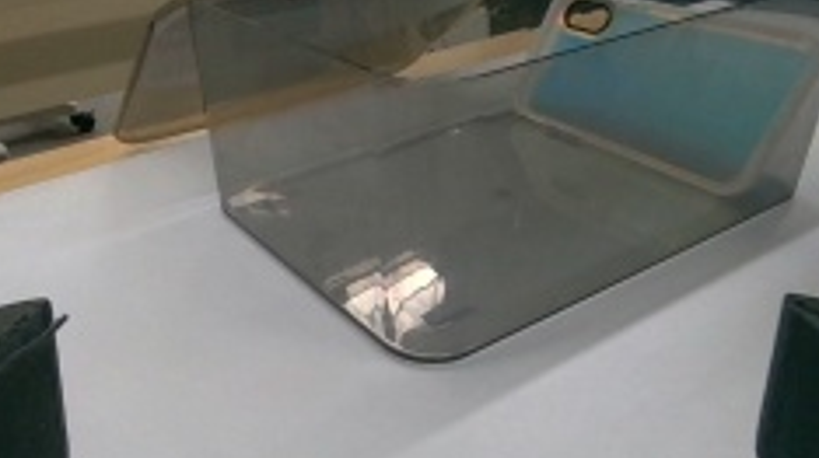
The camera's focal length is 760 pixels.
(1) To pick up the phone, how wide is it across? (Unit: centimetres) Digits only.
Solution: 5.1
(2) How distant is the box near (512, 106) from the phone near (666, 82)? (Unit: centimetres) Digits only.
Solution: 6.9
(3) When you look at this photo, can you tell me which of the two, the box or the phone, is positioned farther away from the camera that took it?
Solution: phone
